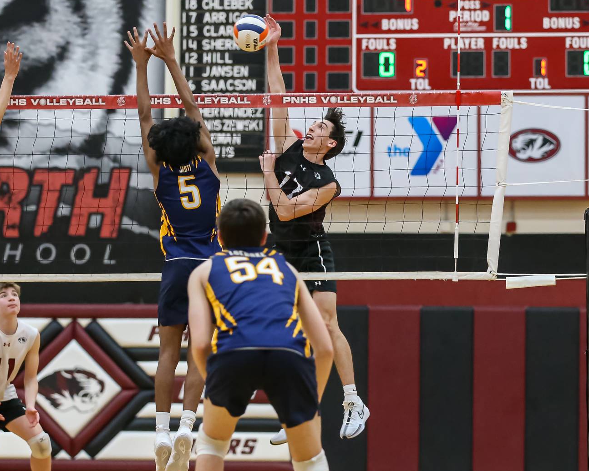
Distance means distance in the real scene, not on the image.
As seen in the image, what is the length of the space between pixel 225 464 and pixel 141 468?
860 millimetres

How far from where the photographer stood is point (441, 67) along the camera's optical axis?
55.9 ft

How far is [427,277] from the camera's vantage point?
12.3 metres

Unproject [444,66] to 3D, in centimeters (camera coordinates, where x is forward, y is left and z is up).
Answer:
(1703, -142, 161)

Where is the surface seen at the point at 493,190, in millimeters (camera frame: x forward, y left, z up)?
(18058, -2010, 455)

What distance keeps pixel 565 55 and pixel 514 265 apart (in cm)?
228

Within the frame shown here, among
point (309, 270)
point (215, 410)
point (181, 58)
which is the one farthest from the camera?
point (181, 58)

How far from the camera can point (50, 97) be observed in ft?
39.8

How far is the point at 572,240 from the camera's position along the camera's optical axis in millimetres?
18058

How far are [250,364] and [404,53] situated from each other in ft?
32.8

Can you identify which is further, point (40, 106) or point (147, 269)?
point (147, 269)

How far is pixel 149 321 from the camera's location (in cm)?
1815

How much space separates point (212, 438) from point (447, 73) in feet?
31.6

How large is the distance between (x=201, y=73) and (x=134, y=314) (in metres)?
2.57

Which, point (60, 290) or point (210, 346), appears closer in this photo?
point (210, 346)

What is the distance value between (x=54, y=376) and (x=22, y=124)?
2.58 m

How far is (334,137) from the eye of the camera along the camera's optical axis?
11.9 meters

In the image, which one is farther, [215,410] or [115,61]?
[115,61]

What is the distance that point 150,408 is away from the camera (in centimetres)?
1808

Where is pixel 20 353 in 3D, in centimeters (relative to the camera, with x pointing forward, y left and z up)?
(1353, 208, -90)

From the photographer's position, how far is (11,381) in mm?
13611

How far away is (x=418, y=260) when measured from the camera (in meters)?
18.2

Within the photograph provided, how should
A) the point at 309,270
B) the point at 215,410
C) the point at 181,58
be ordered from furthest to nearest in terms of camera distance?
1. the point at 181,58
2. the point at 309,270
3. the point at 215,410
